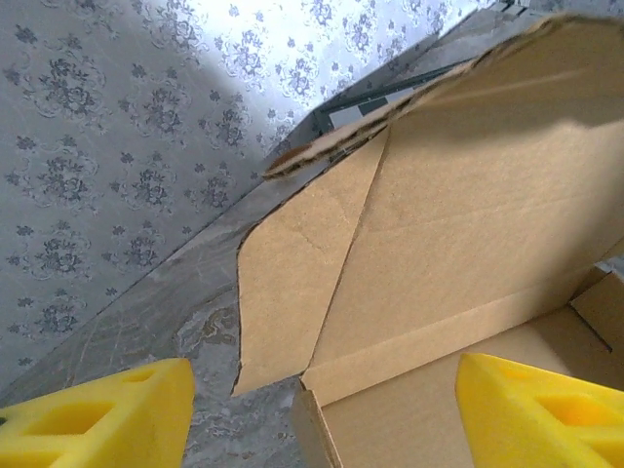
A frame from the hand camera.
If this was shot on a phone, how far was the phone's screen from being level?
37 degrees
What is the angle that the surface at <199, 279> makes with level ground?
0 degrees
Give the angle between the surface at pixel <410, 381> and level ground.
21 degrees
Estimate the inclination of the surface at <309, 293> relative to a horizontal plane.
85 degrees
